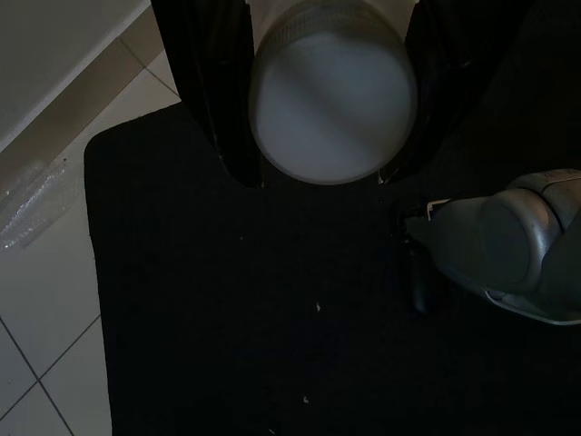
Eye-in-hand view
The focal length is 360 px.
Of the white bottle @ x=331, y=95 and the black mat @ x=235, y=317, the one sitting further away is the black mat.
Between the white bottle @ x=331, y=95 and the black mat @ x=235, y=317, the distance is 519 mm.
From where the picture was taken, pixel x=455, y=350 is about 490 mm away.
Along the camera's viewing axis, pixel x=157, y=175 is 656 mm out.
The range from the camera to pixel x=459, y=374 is 482 mm.
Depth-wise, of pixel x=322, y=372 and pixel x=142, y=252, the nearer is pixel x=322, y=372.
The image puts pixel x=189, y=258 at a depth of 596 mm.
